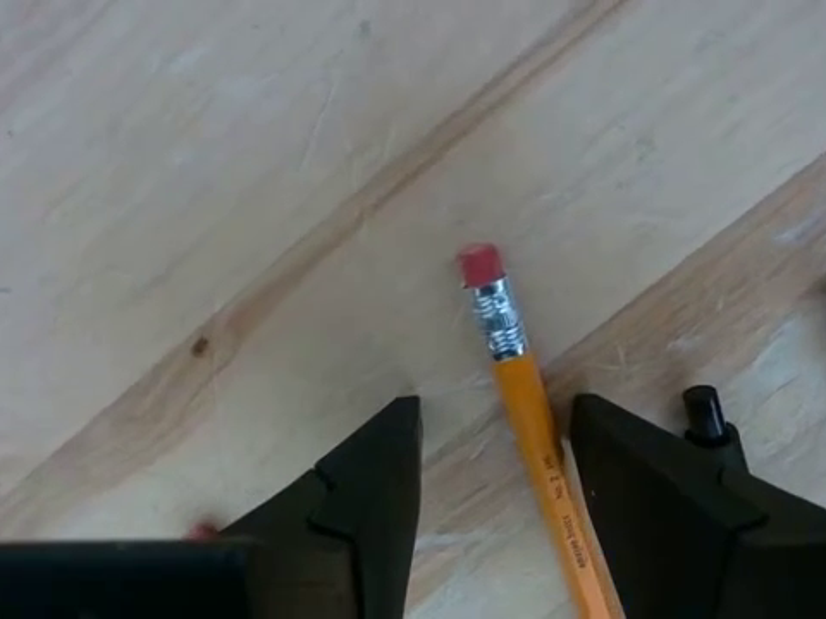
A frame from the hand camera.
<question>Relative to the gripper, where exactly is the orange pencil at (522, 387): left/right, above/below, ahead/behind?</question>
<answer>Shift 3 mm to the right, 15 mm up and 18 mm back.</answer>
